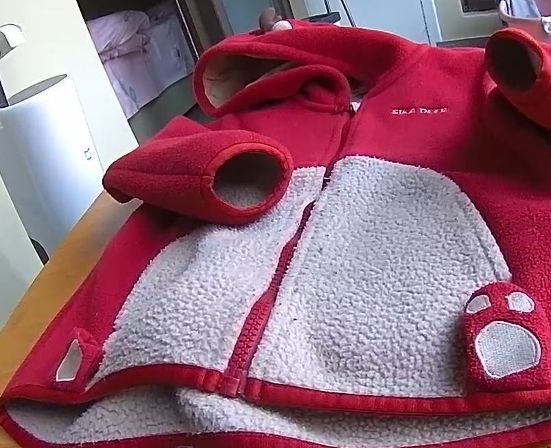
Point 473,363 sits 18.3 centimeters from the camera.
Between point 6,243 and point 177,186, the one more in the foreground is point 177,186.
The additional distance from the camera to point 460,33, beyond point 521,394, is 230.5 centimeters.
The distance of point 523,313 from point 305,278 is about 11.8 centimeters.
